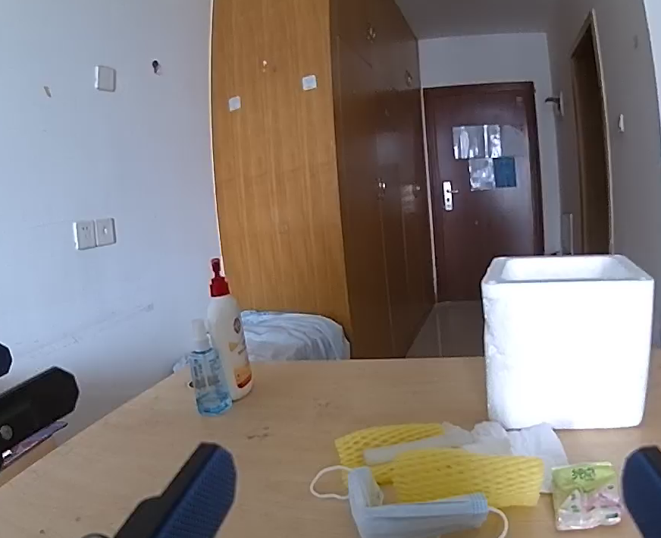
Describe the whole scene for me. A light wooden table in a room holds several everyday items, including bottles, a face mask, yellow foam netting, a small packet and a white foam container. Behind it are a tall wooden wardrobe and a dark brown door with papers stuck on it. Dark gripper parts show at the edges of the view.
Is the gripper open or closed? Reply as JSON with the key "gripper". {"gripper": "open"}
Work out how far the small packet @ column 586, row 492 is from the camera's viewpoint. Around 0.28 m
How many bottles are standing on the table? There are two bottles standing on the table.
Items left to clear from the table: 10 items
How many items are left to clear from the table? There are 10 items left to clear from the table.
